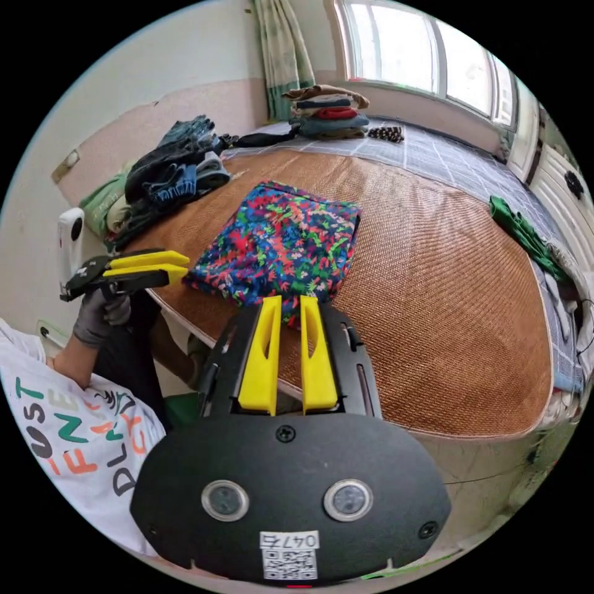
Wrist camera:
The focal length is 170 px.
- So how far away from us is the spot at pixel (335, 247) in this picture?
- 10.0in
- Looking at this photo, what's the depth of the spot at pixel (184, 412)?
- 14.2in
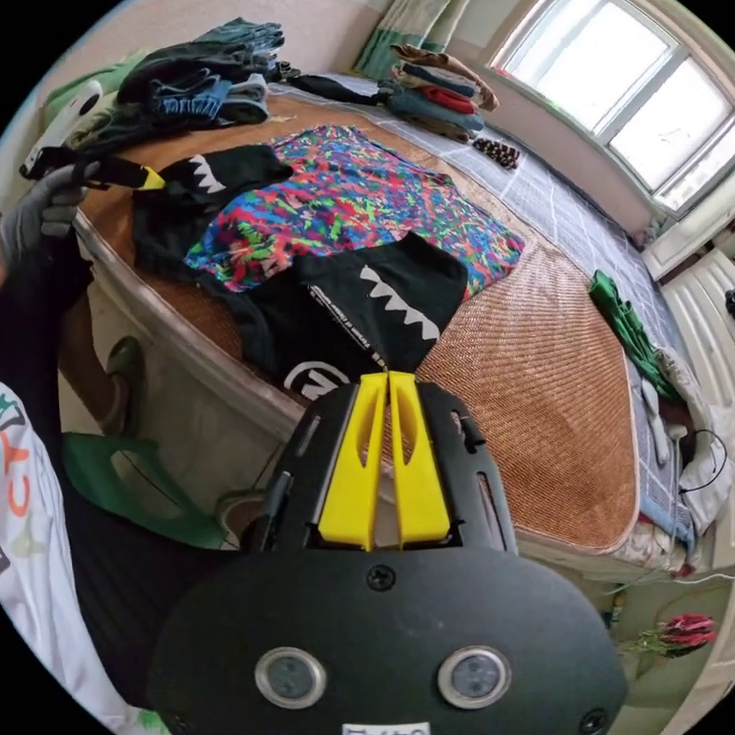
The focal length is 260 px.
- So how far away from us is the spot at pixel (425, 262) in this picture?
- 12.4in
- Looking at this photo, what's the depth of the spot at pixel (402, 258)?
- 12.2in
